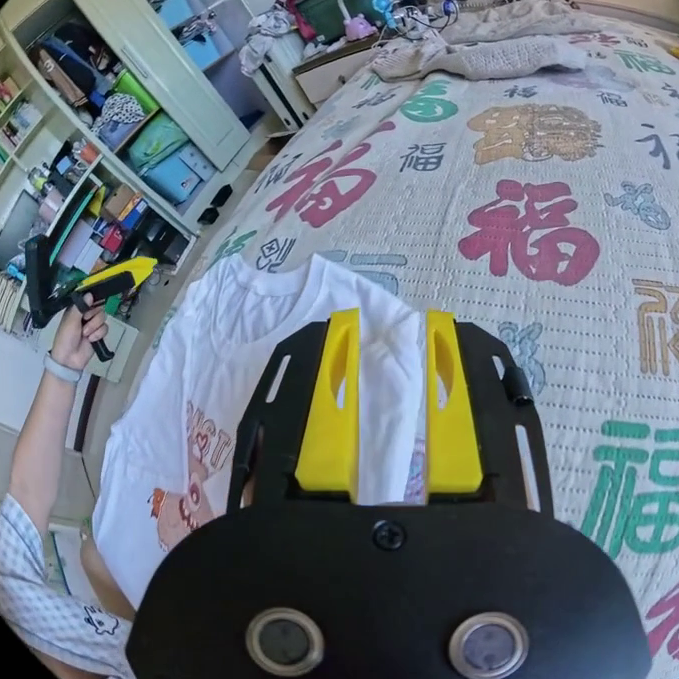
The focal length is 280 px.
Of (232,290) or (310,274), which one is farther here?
(232,290)

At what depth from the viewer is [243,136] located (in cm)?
178.6

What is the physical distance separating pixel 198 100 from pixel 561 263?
7.559 feet

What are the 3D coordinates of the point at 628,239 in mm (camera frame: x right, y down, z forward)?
(246, -84, 146)

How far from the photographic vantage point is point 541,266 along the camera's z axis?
18.6 centimetres

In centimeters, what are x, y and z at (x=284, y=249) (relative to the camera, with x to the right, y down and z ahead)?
(-7.6, -11.8, 36.5)

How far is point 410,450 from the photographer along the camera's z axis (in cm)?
19.3

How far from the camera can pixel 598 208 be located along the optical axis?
169 millimetres

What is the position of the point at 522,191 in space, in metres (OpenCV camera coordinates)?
(0.182, -0.151, 0.219)

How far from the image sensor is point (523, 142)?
24.1 cm

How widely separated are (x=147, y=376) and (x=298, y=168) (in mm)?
452

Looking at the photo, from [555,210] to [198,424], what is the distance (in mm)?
452

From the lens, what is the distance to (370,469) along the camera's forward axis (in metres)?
0.200

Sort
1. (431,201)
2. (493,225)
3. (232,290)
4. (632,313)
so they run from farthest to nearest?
(232,290) → (431,201) → (493,225) → (632,313)

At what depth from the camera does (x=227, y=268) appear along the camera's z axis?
0.402 m

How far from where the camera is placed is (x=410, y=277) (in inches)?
9.79

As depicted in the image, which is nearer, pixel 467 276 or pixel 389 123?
pixel 467 276

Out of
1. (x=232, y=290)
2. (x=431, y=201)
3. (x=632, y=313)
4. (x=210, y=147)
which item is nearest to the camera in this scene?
(x=632, y=313)

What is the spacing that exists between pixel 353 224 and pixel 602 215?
271mm

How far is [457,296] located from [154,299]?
2.134 metres

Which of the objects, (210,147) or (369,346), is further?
(210,147)

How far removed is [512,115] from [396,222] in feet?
0.858

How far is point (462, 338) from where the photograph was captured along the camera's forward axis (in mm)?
92
